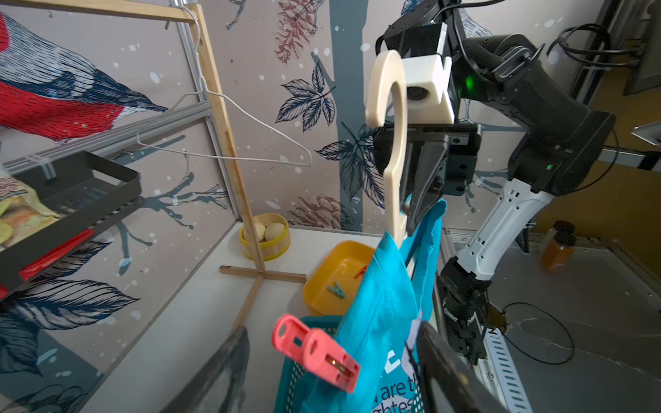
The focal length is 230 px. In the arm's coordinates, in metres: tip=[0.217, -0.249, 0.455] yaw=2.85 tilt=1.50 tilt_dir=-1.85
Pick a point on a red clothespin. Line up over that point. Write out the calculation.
Red clothespin: at (311, 347)
Going straight down, the gripper lands at: (331, 347)
Offset right in the picture ≈ -0.007 m
Offset up in the picture ≈ -0.006 m
Picture right, in the arm's axes = (cos(yaw), sin(yaw)) = (cos(2.85), sin(2.85)) = (-0.958, 0.287)
Picture up, in the arm's axes = (-sin(yaw), cos(yaw)) = (-0.287, -0.958)
Move = offset right × picture right + offset up × picture up = -0.007 × (-0.958, 0.287) + (-0.006) × (-0.287, -0.958) = (0.008, 0.004) m
Goal = tip + move = (0.217, -0.249) + (0.008, 0.004) = (0.225, -0.245) m
Length of the move = √(0.008² + 0.004²) = 0.009 m
Lined up before the move (within 0.02 m)? 0.009 < 0.02, so yes
